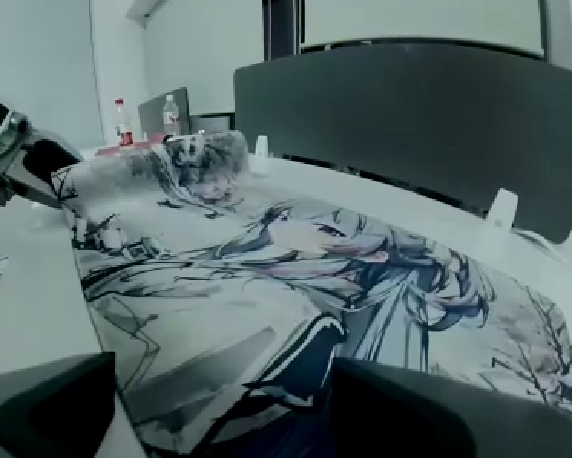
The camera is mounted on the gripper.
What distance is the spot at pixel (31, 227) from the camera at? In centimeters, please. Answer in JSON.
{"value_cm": 18.9}
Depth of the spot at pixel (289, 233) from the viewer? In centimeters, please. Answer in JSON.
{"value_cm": 23.4}
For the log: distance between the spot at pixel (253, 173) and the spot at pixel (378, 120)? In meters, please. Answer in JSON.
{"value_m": 0.252}
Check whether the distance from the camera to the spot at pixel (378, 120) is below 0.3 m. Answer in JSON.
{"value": false}
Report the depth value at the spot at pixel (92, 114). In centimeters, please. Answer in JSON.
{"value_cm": 123.9}
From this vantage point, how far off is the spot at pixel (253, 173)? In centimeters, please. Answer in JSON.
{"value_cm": 45.1}
